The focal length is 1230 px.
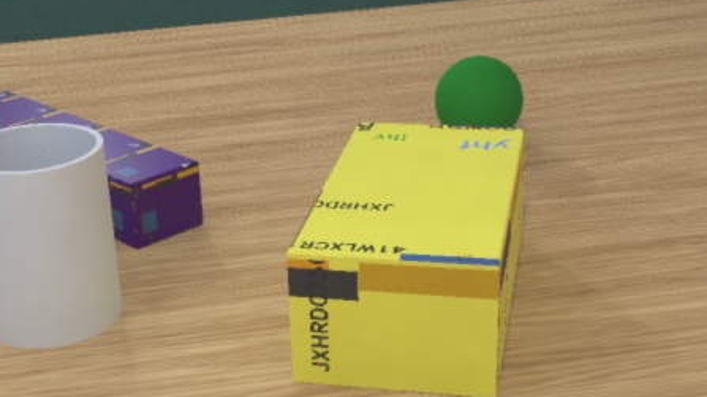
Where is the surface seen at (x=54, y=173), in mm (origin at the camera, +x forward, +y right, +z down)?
(545, -134, -12)

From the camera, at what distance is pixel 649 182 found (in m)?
0.746

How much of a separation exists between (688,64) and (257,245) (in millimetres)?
443

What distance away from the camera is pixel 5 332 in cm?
57.4

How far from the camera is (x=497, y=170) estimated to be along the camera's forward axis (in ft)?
1.956

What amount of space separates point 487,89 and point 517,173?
0.186 meters

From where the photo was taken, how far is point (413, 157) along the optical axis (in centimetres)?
61.5

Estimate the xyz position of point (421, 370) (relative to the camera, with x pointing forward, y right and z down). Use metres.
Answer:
(0.525, 0.029, 0.074)

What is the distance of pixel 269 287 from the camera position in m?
0.628

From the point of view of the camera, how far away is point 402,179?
588 mm

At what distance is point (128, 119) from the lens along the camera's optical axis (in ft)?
2.902

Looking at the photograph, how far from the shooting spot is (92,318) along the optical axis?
1.903 ft

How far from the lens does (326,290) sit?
51.9 centimetres

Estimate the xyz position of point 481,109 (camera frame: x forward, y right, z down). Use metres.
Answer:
(0.783, 0.080, -0.055)
